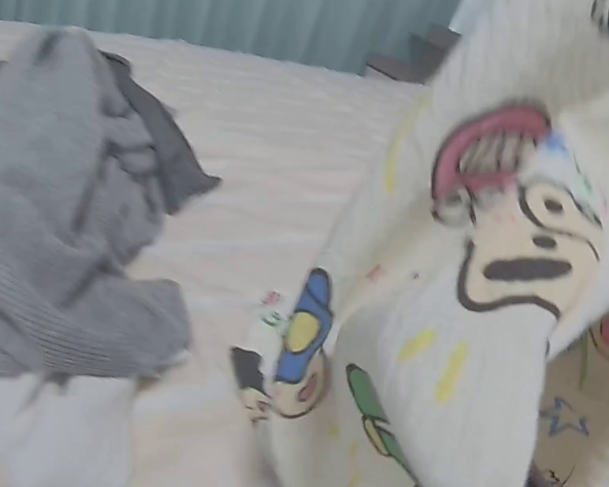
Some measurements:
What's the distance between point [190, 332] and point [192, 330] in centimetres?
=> Around 0.7 centimeters.
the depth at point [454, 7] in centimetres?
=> That's 166.0 centimeters.
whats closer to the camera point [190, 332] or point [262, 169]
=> Point [190, 332] is the nearer one.
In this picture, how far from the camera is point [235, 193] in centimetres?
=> 47.3 centimeters or so.
